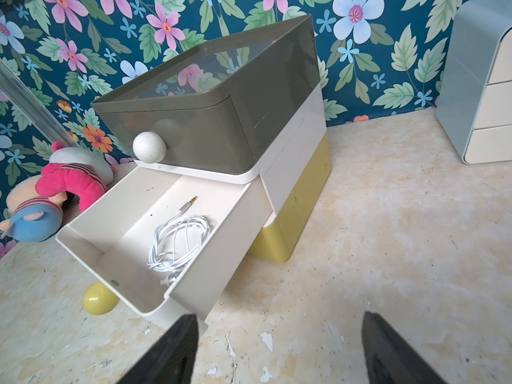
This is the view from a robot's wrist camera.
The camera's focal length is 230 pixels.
The grey top tier at pixel x=219, y=98 right of the gripper?
No.
The drawer box at pixel x=106, y=238 right of the gripper?
No.
Given the gripper's current pointing direction, how far ahead of the fingertips is the drawer box at pixel x=106, y=238?
6.8 inches.
What distance separates the grey top tier at pixel x=219, y=98 from the camera?
6.6 inches.
